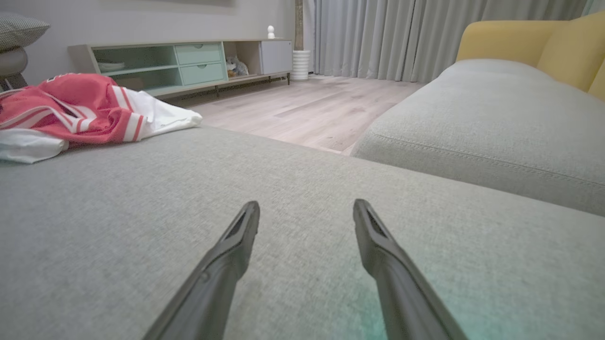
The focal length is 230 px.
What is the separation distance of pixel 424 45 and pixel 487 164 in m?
3.212

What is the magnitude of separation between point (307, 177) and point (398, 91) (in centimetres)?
266.7

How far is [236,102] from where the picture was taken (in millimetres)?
2104

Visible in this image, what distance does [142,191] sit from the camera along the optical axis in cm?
17.3

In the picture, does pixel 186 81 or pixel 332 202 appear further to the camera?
pixel 186 81

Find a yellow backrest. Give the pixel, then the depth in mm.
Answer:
[534,43], 1701 mm

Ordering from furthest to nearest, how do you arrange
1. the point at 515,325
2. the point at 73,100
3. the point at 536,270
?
the point at 73,100 → the point at 536,270 → the point at 515,325

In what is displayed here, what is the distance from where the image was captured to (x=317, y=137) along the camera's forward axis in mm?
1332

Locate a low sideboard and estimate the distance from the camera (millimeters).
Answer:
[179, 61], 1761 millimeters

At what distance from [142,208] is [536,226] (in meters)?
0.259

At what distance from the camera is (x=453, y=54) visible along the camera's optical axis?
104.90 inches

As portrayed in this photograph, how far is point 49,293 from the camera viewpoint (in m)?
0.101

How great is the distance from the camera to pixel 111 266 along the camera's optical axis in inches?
4.48

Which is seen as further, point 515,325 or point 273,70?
point 273,70

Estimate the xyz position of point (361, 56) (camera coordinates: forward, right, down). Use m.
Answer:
(3.225, 0.814, -1.842)

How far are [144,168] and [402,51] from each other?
351.6cm

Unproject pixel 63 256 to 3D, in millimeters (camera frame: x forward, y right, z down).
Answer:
(120, -129, 36)

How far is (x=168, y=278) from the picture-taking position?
0.352 feet

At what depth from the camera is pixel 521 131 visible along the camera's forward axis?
0.363m
